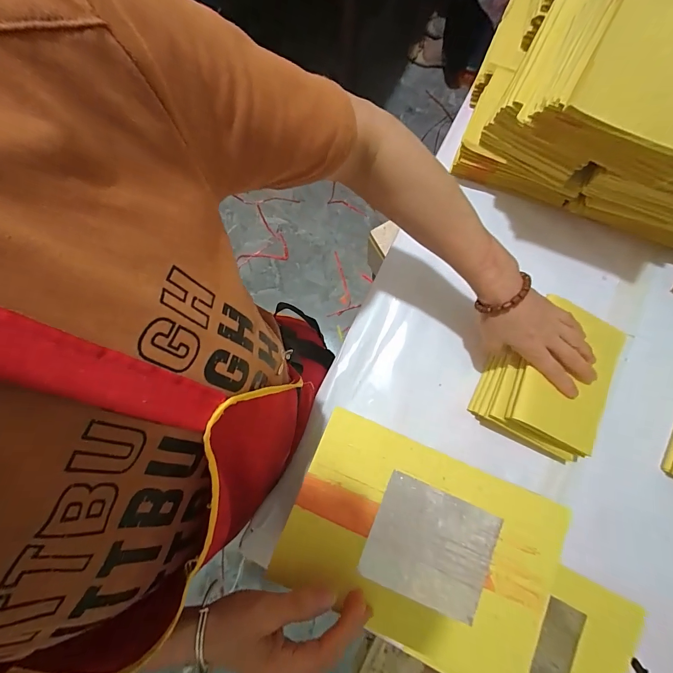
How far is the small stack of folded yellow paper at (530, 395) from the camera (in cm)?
42.2
